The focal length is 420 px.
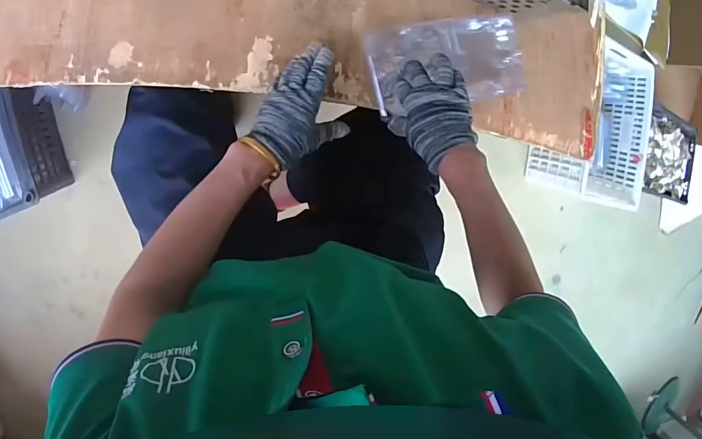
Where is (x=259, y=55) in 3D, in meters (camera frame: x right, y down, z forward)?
(-0.111, -0.209, 0.498)

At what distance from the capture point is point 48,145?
803 mm

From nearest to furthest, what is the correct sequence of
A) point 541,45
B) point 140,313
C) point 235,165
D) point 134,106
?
point 140,313 → point 235,165 → point 134,106 → point 541,45

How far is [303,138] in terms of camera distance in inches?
17.99

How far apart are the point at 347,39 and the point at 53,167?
747mm

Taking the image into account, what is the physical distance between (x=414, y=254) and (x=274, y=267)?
240 millimetres

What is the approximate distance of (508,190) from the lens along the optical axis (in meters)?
1.28

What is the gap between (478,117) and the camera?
0.61 metres

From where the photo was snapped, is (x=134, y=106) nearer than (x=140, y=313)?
No

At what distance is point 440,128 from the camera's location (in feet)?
1.46

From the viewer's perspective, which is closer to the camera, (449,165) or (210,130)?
(449,165)

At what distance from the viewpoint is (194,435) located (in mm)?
196

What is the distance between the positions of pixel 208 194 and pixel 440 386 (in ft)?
0.95

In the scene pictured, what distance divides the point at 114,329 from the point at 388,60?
45.1 centimetres

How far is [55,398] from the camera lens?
241 mm

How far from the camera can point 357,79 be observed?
1.780ft

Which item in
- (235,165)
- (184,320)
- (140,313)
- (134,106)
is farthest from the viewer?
(134,106)

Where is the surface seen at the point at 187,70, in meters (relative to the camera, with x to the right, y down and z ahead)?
(-0.198, -0.190, 0.477)

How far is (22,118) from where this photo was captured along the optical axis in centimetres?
66.2

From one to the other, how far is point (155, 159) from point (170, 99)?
8.1 centimetres

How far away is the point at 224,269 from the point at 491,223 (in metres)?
0.27

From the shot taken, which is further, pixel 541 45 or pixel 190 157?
pixel 541 45

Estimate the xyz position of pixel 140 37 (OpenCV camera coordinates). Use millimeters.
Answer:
(-255, -235, 448)
